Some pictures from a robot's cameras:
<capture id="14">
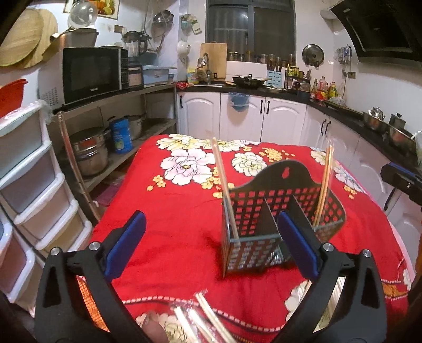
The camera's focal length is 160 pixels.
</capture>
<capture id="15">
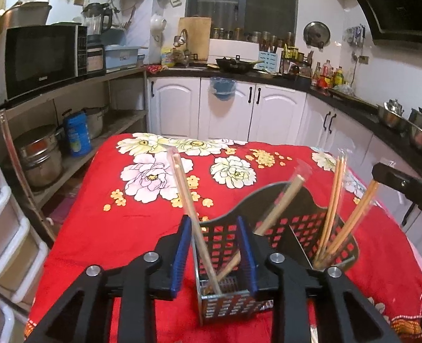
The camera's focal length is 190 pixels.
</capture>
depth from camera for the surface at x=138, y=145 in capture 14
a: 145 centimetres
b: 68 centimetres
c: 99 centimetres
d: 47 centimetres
c
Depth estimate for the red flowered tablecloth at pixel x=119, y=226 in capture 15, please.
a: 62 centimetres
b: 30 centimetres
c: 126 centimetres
b
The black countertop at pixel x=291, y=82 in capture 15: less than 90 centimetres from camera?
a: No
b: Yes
a
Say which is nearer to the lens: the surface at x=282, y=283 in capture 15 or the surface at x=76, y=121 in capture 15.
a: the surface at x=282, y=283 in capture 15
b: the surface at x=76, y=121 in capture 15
a
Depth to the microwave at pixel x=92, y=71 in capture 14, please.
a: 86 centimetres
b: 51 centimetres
b
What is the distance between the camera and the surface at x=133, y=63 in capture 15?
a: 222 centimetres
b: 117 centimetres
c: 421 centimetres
b
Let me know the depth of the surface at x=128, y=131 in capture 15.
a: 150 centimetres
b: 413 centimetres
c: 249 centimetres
a
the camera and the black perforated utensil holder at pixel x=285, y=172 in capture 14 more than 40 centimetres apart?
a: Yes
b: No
b
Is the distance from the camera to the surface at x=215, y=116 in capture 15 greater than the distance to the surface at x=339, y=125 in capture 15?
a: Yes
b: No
a
